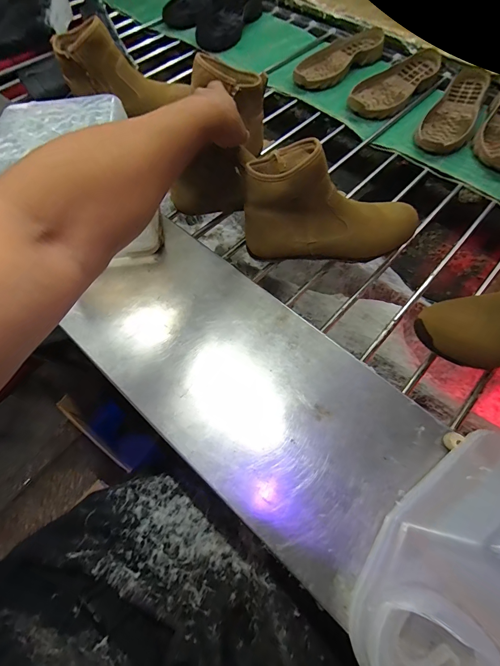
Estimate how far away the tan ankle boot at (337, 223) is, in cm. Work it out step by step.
Opposite edges: (244, 212), (417, 213)
True span ≈ 26.5 cm
Span in pixels = √((417 − 244)² + (213 − 212)²) = 173 px
Focal length ≈ 320 px
Depth = focal length × true span ÷ span in pixels = 320 × 26.5 ÷ 173 = 49.0 cm
